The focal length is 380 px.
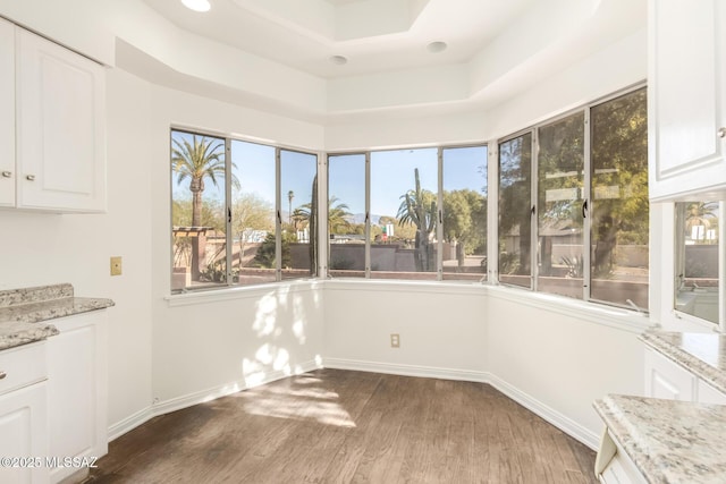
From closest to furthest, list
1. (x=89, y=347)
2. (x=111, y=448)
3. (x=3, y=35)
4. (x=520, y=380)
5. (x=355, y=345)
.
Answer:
(x=3, y=35) → (x=89, y=347) → (x=111, y=448) → (x=520, y=380) → (x=355, y=345)

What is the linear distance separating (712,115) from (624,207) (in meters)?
1.48

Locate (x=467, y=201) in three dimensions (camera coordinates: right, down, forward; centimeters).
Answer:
(104, -41, 376)

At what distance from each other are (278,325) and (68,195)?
6.91 feet

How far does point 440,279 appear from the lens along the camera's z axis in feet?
12.7

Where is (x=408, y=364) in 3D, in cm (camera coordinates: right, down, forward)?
(46, 123, 379)

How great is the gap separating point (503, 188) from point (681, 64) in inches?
90.9

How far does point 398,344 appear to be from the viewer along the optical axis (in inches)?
150

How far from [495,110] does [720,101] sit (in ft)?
8.43

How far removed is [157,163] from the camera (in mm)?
2914

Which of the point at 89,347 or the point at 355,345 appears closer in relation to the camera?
the point at 89,347

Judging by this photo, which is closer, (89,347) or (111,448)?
(89,347)

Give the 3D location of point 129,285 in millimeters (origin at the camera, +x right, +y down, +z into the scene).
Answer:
(-1676, 310, 2715)

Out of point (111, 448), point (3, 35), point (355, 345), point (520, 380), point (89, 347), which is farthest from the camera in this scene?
point (355, 345)

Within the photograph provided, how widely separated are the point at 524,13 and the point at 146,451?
3808mm

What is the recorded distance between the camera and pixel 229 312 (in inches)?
131

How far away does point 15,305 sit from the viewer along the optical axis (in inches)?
79.0

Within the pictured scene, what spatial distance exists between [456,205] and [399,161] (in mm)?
756

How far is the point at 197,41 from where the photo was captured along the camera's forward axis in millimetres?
2844

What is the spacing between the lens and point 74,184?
203 cm

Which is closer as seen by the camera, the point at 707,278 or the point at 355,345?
the point at 707,278

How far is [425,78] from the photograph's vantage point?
3414 millimetres

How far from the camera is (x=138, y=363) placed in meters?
2.78
